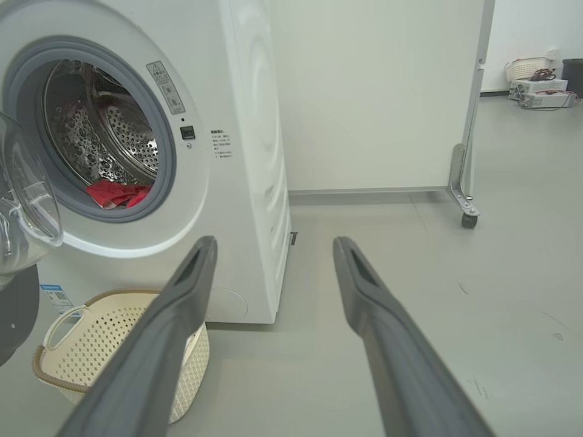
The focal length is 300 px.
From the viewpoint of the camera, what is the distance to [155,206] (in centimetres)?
57.4

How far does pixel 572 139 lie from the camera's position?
1.777m

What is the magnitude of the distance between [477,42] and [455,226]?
0.566 meters

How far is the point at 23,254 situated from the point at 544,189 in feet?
5.475

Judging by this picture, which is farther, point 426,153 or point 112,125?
point 426,153

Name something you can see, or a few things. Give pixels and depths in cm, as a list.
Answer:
- dark bin (582, 76): 248.9 cm

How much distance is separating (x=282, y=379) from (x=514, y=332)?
52.6cm

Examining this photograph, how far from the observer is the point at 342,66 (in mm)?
1000

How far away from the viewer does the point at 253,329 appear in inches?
28.48

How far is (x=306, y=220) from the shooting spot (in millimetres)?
1208

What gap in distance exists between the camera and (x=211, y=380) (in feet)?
1.969

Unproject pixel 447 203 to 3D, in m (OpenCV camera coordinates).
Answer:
(0.612, -0.061, 1.248)

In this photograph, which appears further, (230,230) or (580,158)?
(580,158)

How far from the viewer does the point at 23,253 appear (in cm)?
36.9

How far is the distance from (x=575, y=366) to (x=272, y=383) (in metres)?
0.603

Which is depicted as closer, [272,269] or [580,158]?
[272,269]

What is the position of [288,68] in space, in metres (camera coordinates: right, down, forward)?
(-0.012, -0.487, 1.009)

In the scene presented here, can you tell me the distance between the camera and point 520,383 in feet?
1.875
